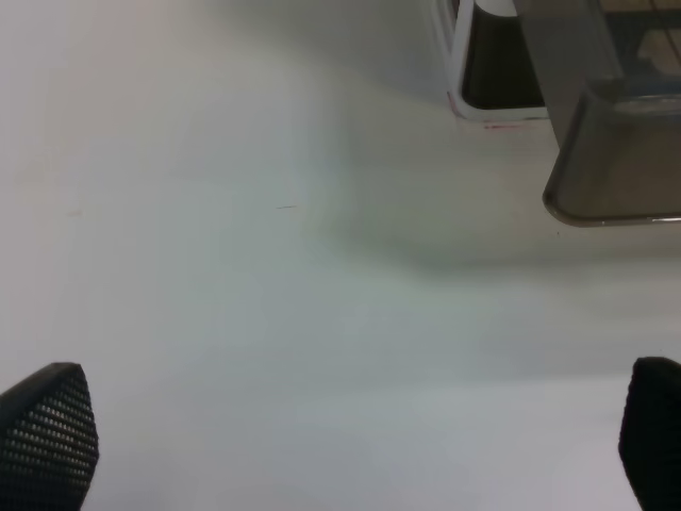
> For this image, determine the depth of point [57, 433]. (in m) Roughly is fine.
0.11 m
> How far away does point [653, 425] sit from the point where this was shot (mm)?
109 mm
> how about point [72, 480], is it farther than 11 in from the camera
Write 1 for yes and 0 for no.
0
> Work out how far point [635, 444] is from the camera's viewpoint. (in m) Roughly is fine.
0.12 m
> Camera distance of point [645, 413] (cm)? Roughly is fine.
11 cm
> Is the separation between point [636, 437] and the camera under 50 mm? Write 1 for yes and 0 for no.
0
